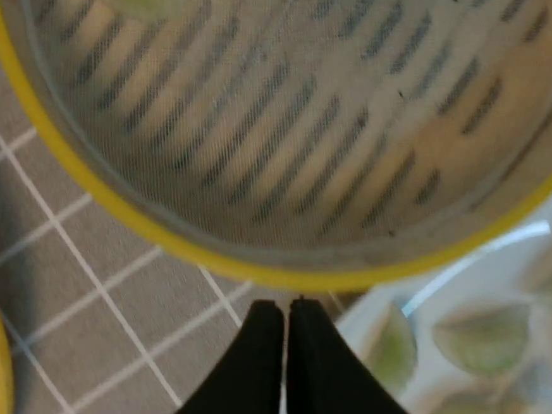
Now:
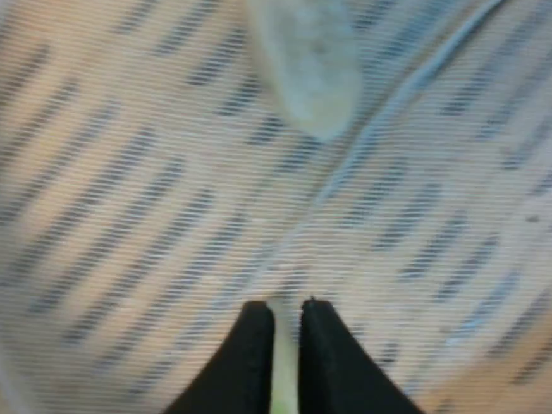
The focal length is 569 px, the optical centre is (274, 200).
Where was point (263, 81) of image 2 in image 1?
out of view
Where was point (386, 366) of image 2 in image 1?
[360, 129]
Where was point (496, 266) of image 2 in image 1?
[434, 40]
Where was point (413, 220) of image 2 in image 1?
[366, 12]
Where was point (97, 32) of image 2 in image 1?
out of view
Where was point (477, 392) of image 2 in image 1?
[431, 138]
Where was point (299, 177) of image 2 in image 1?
out of view
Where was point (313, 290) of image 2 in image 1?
[299, 72]
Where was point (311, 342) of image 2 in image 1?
on the gripper
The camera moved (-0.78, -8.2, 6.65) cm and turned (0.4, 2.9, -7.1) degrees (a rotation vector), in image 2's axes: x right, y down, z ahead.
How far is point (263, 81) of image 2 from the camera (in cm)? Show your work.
In image 1: out of view, so can't triangulate
Depth ~ 17.6 cm
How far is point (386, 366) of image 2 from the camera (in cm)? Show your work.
In image 1: (360, 129)
Lens distortion: small
With the camera's turn undone = (360, 129) rotated by (-0.4, -2.9, 7.1) degrees = (339, 143)
Disparity in y = 143 - 366 = -223 px
Pixels from centre = 143 - 200 = -57 px
Depth = (focal length * move down - pixels from centre * move ahead) / disparity = (569 * (-8.2) - (-57) * 6.65) / (-223) = (-4665.8 - (-379.05)) / (-223) = -4286.75 / (-223) = 19.2 cm
